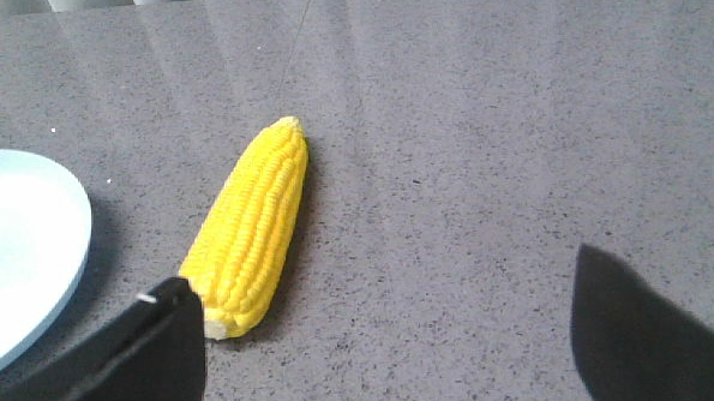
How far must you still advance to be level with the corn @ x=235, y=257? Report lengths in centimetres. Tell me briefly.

The corn @ x=235, y=257: 17.1cm.

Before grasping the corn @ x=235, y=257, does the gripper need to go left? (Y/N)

Y

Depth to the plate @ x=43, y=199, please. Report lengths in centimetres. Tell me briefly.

Close to 41.4cm.

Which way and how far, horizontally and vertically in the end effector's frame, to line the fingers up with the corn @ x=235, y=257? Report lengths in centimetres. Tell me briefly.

You'd move 7.9cm left and 8.8cm down.

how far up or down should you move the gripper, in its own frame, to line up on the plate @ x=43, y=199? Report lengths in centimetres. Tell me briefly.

It's 10.5cm down in the gripper's frame.

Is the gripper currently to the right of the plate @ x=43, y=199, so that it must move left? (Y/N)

Y

